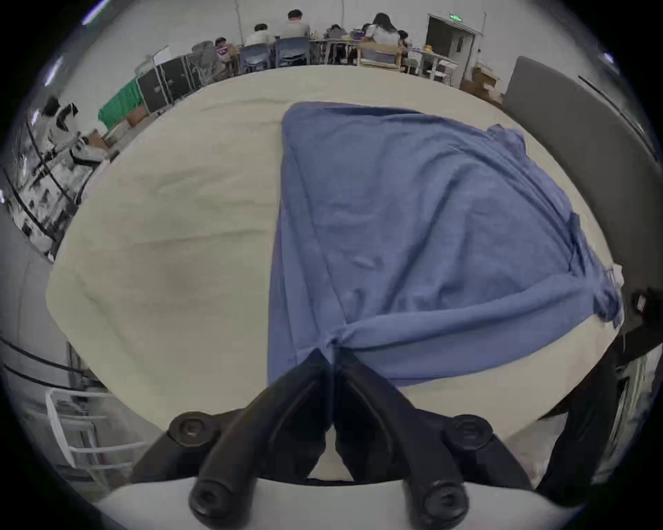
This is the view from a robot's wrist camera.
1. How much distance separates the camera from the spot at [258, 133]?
The camera is 10 inches from the spot at [258, 133].
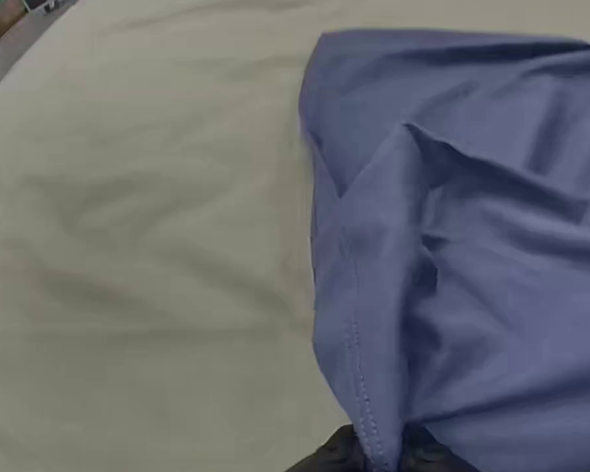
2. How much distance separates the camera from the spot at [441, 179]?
The camera is 7 inches from the spot at [441, 179].
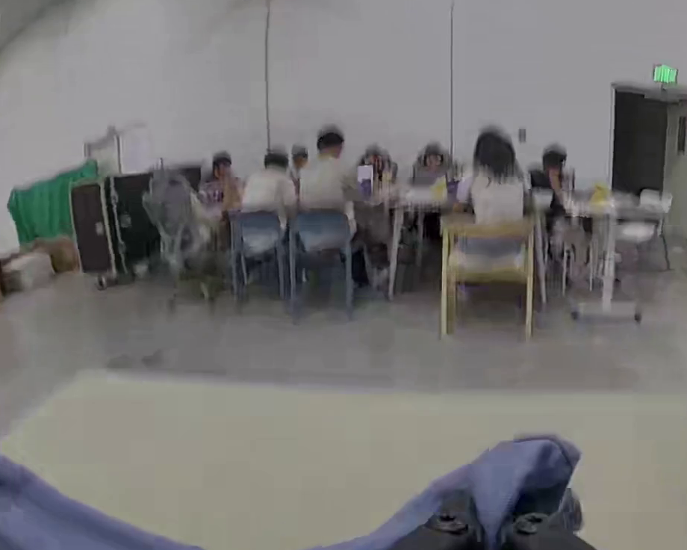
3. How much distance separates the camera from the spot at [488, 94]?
The camera is 196 inches from the spot at [488, 94].
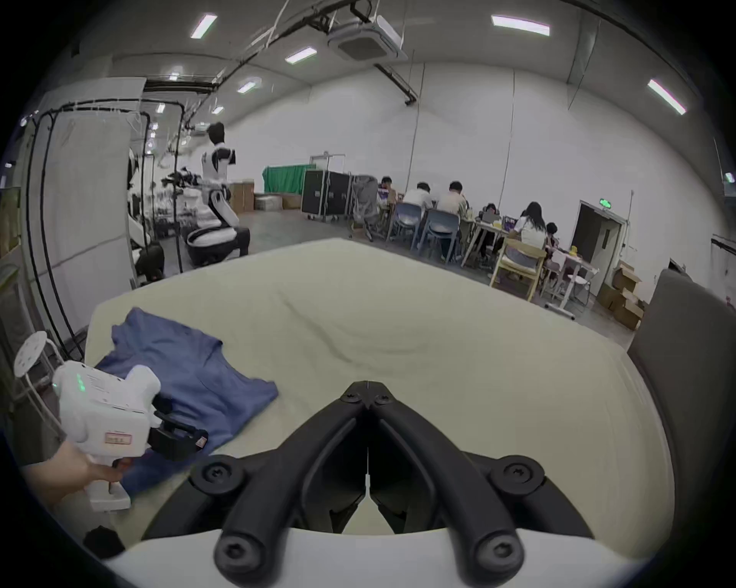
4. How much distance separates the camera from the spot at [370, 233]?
The camera is 157 inches from the spot at [370, 233].
